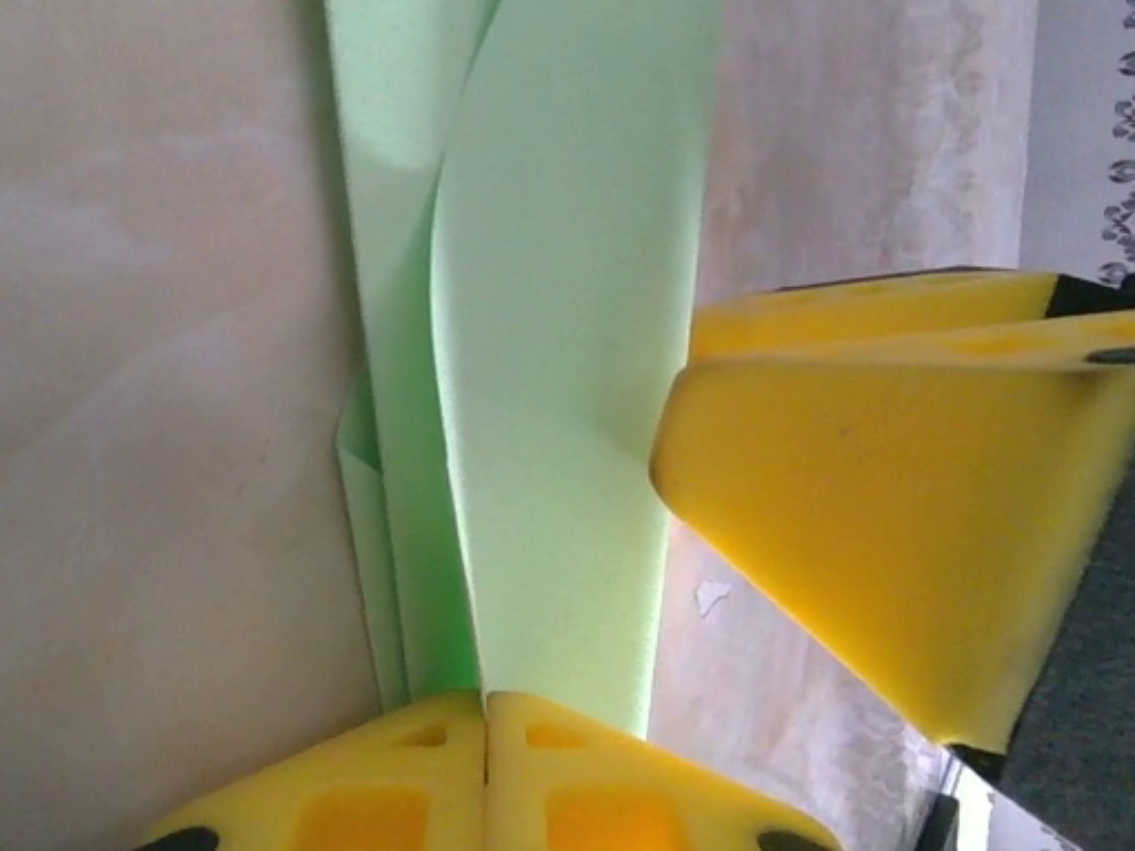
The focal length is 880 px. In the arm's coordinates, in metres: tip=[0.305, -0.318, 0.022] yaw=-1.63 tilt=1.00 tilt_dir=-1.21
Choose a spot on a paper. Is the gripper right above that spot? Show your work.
Paper: at (560, 323)
Where the gripper would land: (427, 717)
Gap right in the picture ≈ 0.010 m
Gap up in the picture ≈ 0.044 m
Picture right, in the arm's axes = (cos(yaw), sin(yaw)) = (cos(-1.63), sin(-1.63)) = (-0.059, -0.998)
Picture up, in the arm's axes = (-sin(yaw), cos(yaw)) = (0.998, -0.059)
Move = gap right × picture right + gap up × picture up = 0.010 × (-0.059, -0.998) + 0.044 × (0.998, -0.059) = (0.043, -0.013) m
Goal = tip + move = (0.305, -0.318) + (0.043, -0.013) = (0.348, -0.331) m
Length of the move = √(0.043² + (-0.013)²) = 0.045 m
Lined up (within 0.02 m)? 0.045 ≥ 0.02, so no
